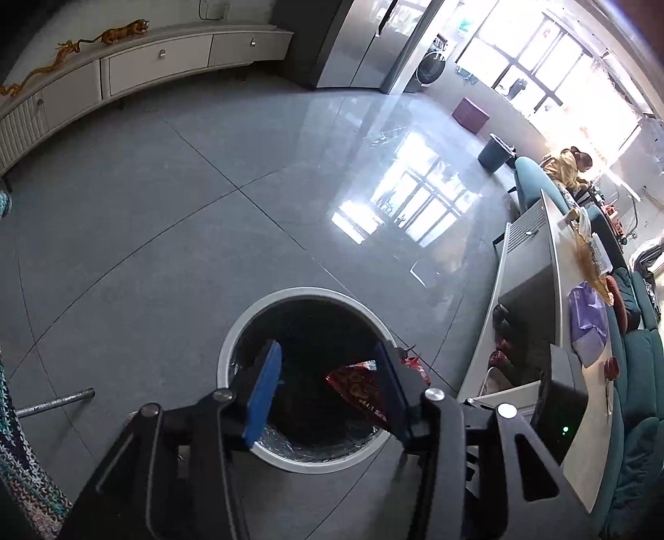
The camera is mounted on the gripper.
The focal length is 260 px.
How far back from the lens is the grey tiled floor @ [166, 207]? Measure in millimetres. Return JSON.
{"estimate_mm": 615}

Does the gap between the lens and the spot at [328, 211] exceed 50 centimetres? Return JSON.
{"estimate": true}

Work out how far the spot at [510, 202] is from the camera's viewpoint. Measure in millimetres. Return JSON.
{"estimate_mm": 1665}

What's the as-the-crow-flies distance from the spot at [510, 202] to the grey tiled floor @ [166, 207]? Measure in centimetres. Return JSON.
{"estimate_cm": 230.4}

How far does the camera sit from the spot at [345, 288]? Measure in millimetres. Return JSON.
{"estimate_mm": 697}

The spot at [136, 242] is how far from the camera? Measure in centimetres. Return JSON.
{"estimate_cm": 53.6}

